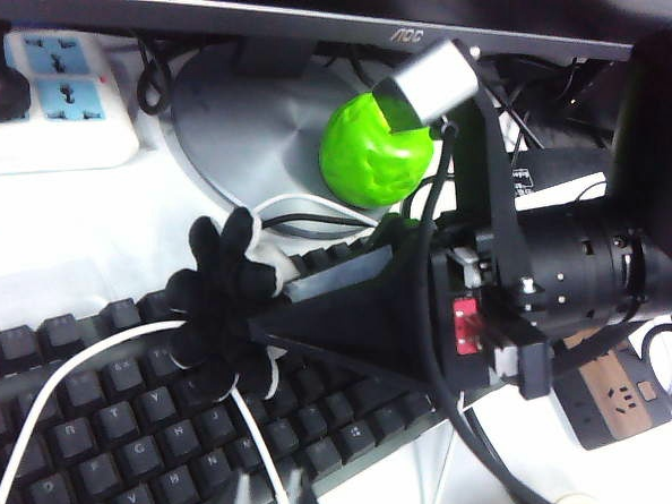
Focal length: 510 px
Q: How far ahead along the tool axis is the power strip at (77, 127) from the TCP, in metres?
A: About 0.247 metres.
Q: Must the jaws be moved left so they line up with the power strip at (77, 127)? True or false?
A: true
